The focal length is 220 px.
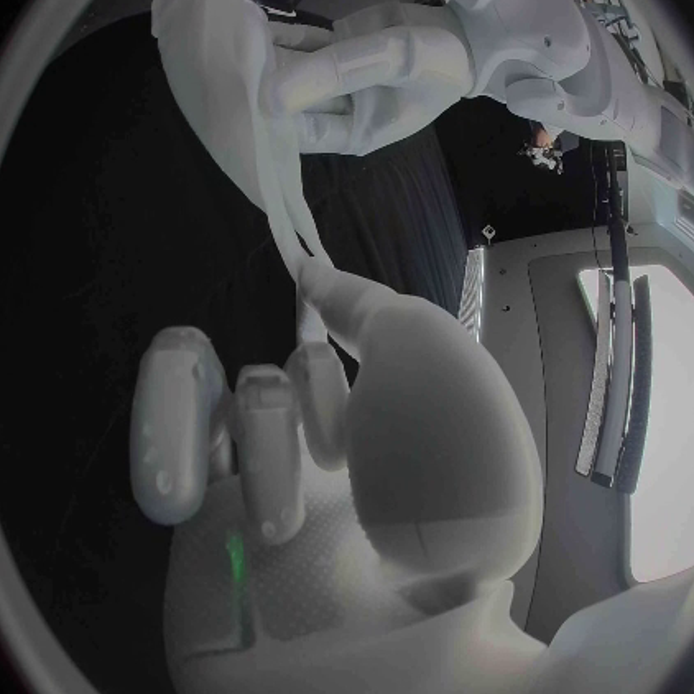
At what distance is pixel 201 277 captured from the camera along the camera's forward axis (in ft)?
1.311

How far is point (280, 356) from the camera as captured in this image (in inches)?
21.64

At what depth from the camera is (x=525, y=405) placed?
1100 mm

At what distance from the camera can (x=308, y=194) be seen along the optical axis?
0.639m

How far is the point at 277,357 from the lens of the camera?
21.44 inches
